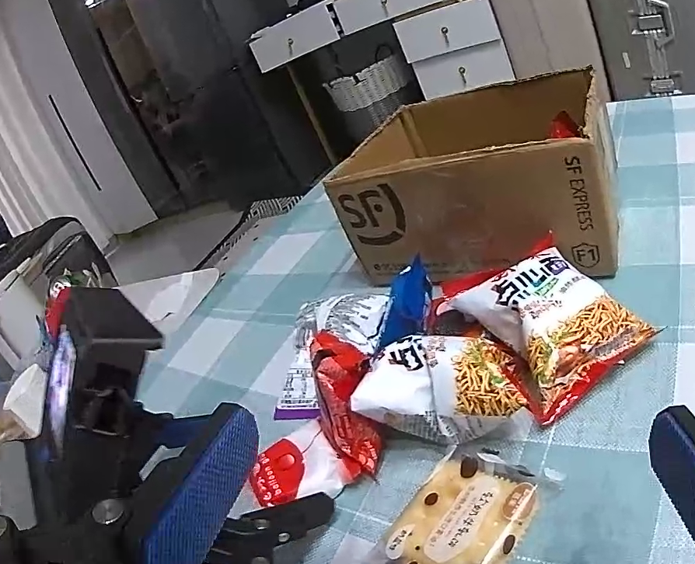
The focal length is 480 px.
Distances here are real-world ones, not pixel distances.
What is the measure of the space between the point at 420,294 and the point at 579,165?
0.13 metres

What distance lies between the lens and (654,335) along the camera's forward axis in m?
0.24

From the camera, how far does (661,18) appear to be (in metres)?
1.12

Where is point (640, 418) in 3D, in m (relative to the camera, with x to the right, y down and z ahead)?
(0.156, 0.077, 0.218)

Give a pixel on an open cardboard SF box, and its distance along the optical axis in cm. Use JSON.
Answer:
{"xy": [479, 200], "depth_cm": 32.3}

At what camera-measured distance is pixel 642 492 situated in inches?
7.34

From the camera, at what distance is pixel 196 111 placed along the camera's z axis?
238.9 centimetres

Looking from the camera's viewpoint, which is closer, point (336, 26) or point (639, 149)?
point (639, 149)

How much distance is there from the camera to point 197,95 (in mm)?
2311

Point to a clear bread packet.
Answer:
[463,526]

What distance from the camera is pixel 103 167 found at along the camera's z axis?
3.28 m

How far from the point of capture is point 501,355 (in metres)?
0.27

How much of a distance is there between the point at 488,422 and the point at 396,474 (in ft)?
0.26

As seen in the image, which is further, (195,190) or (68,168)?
(68,168)

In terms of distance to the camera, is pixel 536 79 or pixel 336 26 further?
pixel 336 26

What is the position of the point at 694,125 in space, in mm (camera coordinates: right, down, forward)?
(389, -185, 421)

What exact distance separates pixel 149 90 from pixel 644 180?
285.8cm

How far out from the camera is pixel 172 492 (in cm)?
8.0

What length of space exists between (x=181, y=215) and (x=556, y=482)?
3.30 meters
